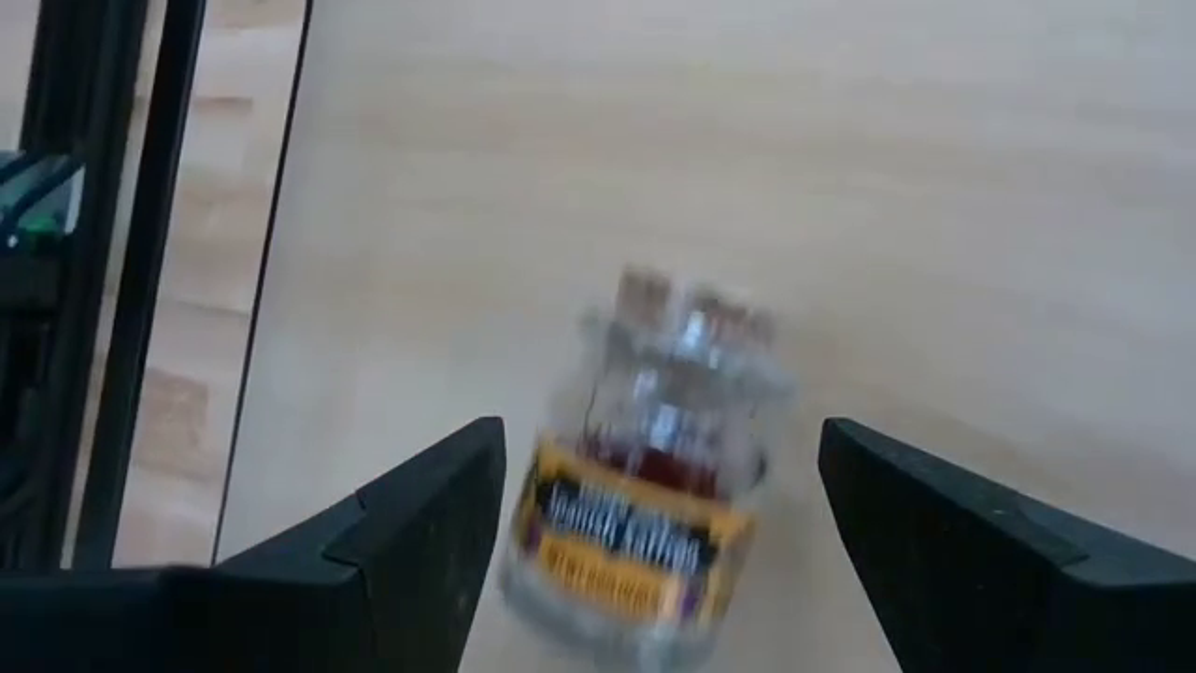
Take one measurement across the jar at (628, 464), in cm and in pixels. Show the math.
Real size ~ 3.7 cm
Endpoints: (538, 436), (752, 504)
Apparent size = sqrt((752 - 538)**2 + (504 - 436)**2) = 225 px
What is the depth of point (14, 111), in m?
0.44
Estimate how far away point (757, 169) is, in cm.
12.7
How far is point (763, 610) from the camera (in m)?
0.12
